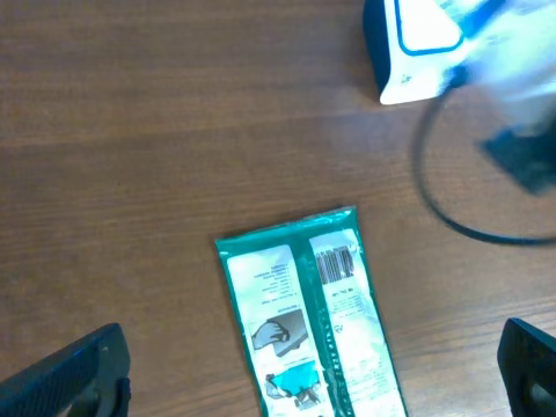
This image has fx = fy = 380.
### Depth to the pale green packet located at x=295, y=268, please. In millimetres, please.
361

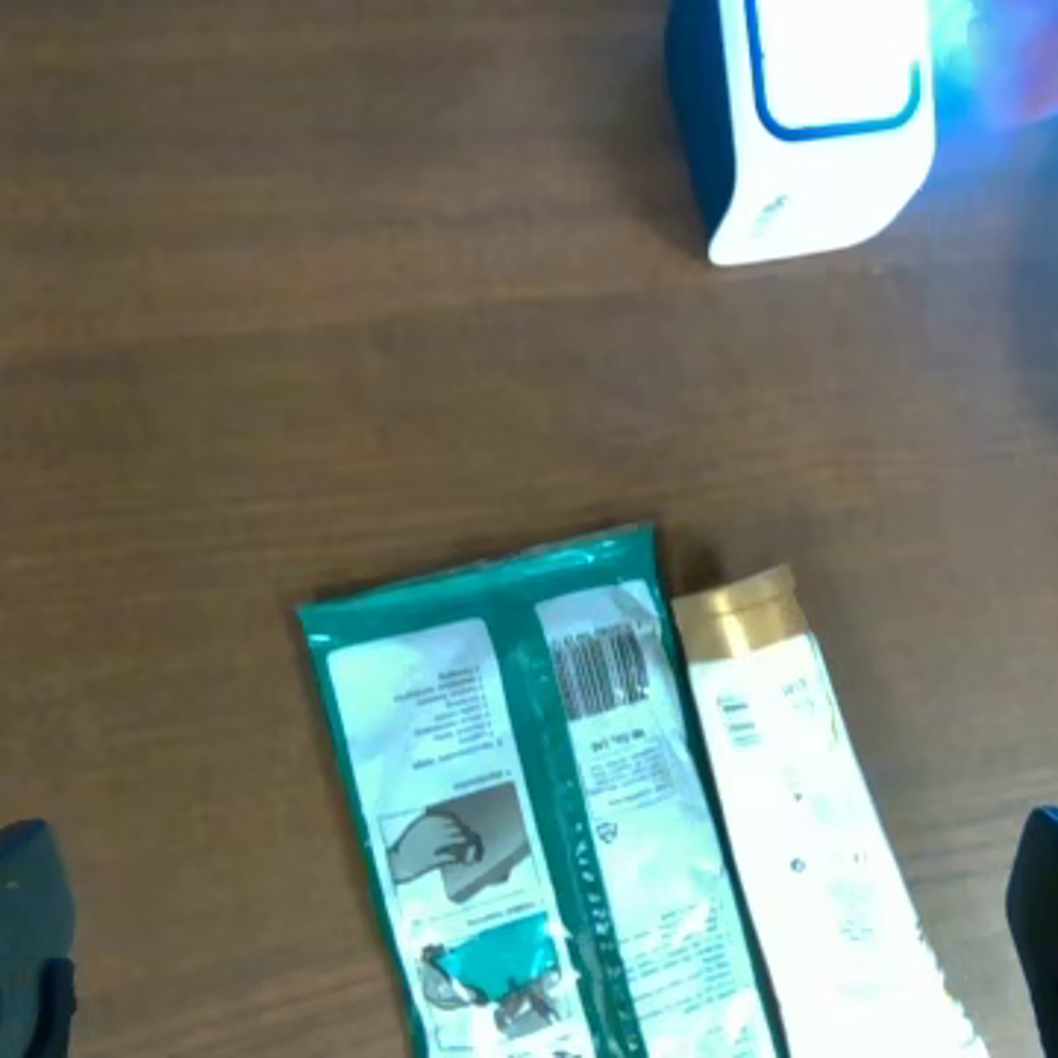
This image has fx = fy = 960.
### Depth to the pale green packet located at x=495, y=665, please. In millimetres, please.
364

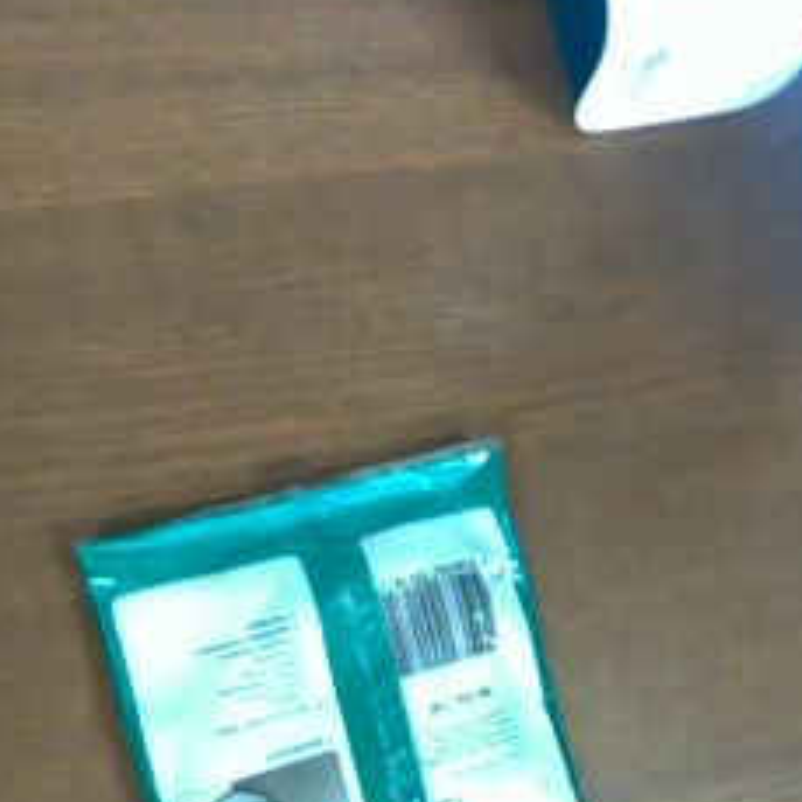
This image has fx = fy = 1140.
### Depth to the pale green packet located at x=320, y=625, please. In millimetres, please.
361

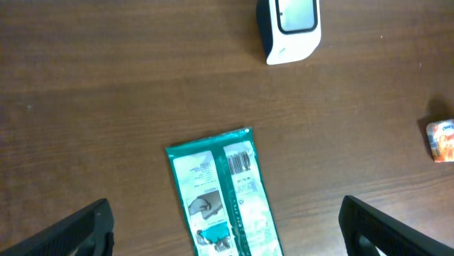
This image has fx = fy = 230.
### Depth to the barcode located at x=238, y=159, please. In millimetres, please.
372

